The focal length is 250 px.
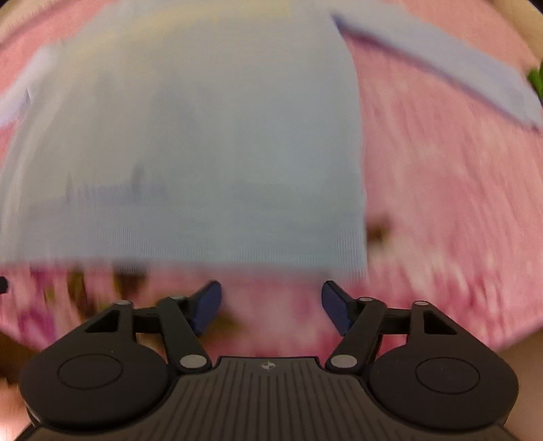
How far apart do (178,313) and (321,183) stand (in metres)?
0.125

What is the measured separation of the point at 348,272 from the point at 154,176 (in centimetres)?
14.9

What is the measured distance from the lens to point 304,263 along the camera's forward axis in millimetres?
160

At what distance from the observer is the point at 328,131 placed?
0.174 m

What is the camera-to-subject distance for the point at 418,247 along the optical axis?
0.536 ft

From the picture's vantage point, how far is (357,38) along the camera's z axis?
214 millimetres

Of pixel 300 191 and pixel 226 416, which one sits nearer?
pixel 226 416

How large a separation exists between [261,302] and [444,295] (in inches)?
5.43

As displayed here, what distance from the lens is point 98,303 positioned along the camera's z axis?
14.6 centimetres

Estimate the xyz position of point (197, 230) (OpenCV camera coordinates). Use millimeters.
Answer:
(-50, -1, 160)

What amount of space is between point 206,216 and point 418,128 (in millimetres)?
191

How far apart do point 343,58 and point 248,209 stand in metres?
0.171

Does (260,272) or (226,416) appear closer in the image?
(226,416)

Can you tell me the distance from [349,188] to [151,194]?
0.450 feet

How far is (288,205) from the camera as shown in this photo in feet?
0.538

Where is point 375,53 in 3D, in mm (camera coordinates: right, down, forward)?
(109, -193, 207)

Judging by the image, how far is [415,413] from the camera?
0.039 metres

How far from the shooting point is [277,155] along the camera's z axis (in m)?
0.169

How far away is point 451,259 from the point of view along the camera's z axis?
16.1 cm

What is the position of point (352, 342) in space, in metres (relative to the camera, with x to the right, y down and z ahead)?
(0.022, 0.031, 0.064)

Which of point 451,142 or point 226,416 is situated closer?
point 226,416
